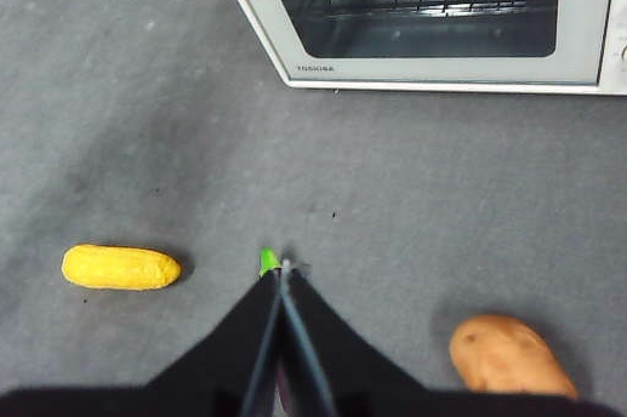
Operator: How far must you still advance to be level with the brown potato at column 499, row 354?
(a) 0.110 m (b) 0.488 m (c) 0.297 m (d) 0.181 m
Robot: (d)
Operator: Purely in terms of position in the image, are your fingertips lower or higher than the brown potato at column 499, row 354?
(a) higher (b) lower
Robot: (a)
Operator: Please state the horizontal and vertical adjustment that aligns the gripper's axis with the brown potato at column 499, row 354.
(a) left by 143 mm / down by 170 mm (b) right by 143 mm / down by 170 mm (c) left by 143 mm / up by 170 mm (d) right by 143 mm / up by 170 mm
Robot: (b)
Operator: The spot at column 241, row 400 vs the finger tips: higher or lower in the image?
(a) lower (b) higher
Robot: (a)
